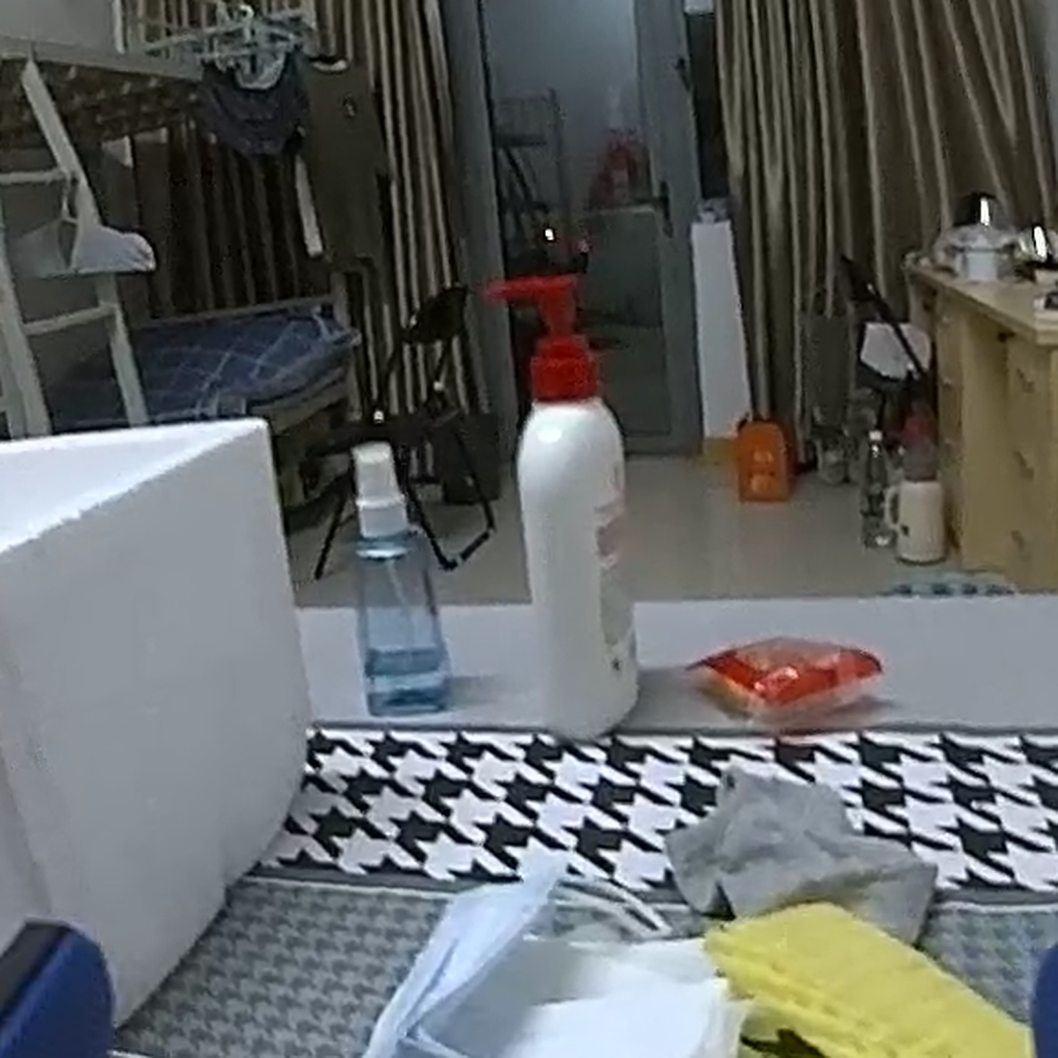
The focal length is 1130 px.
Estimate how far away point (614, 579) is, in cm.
48.8
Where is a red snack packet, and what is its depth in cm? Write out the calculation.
Location: (789, 678)
Endpoints: (698, 679), (879, 679)
Apparent span = 879 - 698 = 181 px
Actual span ≈ 8.5 cm
Depth = focal length * actual span / apparent span = 1130 * 8.5 / 181 = 53.1 cm
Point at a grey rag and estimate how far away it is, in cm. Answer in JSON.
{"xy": [798, 842], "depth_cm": 39.0}
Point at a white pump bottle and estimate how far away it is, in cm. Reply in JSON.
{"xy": [579, 540], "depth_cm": 47.0}
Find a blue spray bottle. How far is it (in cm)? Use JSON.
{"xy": [396, 586], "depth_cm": 52.9}
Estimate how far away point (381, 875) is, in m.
0.411
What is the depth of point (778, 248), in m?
3.699
